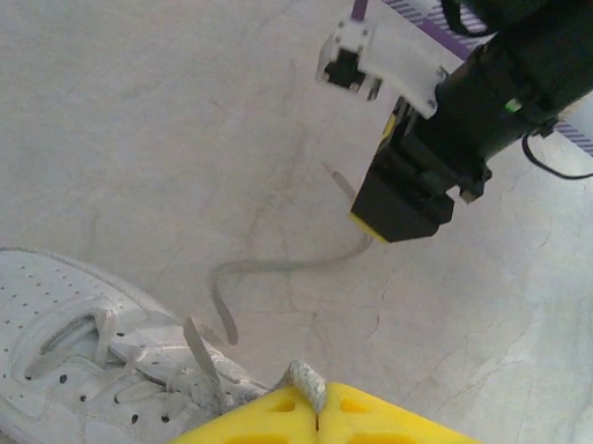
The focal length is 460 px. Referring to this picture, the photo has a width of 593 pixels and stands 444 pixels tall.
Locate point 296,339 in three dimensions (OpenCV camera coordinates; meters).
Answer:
(0.000, 0.085, 0.327)

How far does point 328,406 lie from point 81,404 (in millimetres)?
163

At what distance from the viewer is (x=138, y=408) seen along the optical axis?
0.193 meters

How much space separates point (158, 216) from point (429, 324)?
0.766 feet

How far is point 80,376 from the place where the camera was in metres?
0.201

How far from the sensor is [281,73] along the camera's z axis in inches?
19.11

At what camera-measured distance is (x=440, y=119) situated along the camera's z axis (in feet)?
0.864

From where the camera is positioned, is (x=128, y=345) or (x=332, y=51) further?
(x=332, y=51)

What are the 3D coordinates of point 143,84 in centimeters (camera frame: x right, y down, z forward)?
(-13.5, -12.1, 41.1)

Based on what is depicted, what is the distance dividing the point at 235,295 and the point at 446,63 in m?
0.470

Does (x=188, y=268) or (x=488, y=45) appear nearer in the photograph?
(x=488, y=45)

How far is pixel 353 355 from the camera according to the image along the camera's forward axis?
0.335 m

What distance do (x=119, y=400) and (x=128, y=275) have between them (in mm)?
130

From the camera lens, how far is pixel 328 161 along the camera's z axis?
1.436 feet

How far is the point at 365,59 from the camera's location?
0.856 ft

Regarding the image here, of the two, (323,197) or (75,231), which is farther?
(323,197)

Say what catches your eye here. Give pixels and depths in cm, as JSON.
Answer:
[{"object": "shoe", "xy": [162, 355], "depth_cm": 22.2}]

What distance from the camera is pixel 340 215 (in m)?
0.405
